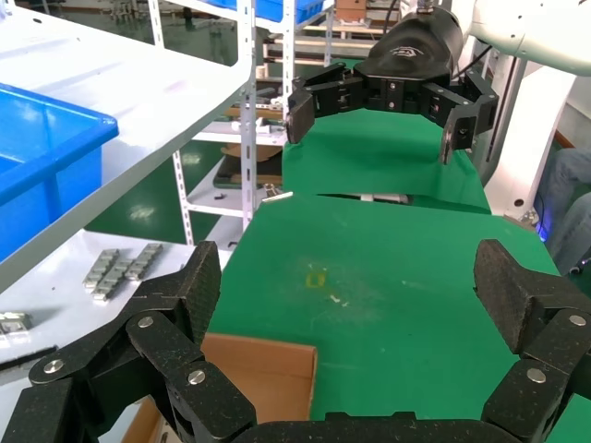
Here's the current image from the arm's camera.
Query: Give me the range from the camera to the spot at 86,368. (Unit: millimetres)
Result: Looks like 95 millimetres.
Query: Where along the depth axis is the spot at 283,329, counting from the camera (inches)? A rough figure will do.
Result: It's 24 inches away.
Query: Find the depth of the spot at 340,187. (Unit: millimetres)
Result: It's roughly 1499 millimetres from the lens.
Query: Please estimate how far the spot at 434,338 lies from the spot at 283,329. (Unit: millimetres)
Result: approx 231 millimetres
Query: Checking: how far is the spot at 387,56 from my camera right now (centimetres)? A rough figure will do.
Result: It's roughly 32 centimetres from the lens.
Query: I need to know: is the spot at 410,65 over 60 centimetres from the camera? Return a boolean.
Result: False
